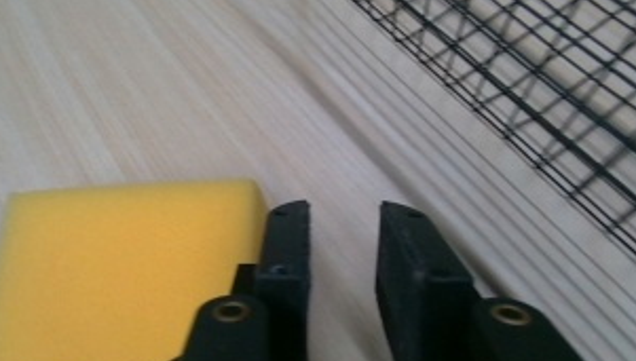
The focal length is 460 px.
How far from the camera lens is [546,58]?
0.540ft

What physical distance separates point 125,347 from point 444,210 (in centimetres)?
9.9

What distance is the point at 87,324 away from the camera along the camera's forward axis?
107 millimetres

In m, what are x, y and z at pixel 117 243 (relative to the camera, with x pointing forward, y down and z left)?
(0.116, 0.016, 0.052)

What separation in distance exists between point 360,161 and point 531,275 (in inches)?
2.42

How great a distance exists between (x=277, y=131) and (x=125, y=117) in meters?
0.059

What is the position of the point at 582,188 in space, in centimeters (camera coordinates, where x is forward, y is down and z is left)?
(14.3, 0.3, -8.0)

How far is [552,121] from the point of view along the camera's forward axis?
0.506 ft

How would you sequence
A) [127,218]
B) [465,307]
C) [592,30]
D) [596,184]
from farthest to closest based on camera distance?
[592,30] > [596,184] > [127,218] > [465,307]

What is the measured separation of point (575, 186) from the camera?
14.4 centimetres

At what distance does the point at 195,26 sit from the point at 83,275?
0.372 feet

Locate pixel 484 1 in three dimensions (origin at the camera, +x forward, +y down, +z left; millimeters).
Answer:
(179, -67, -62)

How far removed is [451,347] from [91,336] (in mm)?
80

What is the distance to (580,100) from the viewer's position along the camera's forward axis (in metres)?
0.157

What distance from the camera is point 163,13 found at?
191 mm

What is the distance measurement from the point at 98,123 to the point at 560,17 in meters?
0.174

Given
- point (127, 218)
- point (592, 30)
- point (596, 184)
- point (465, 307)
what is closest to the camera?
point (465, 307)

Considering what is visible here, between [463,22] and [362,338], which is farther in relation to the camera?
[463,22]

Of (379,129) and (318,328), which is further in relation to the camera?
(379,129)

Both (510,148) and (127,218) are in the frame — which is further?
(510,148)

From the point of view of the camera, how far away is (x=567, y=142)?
0.150 m

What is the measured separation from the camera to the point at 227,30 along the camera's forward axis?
0.183m

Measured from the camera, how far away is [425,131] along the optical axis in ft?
0.514
